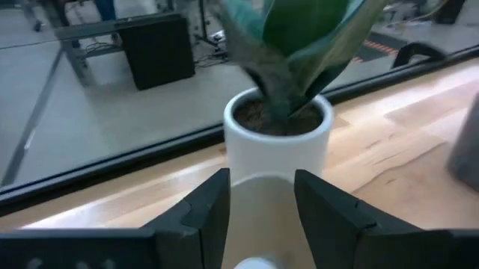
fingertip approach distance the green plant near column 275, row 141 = 0.078 m.
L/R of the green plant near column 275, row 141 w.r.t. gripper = Right.
